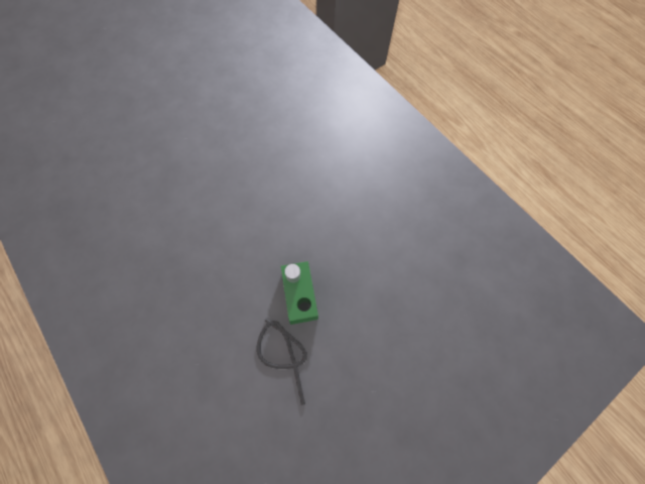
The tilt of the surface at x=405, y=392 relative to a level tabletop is 0 degrees.
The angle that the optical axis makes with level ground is 68 degrees.
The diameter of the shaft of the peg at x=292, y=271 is 0.8 in.
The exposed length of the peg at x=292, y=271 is 0.9 in.
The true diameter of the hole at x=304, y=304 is 0.8 in.
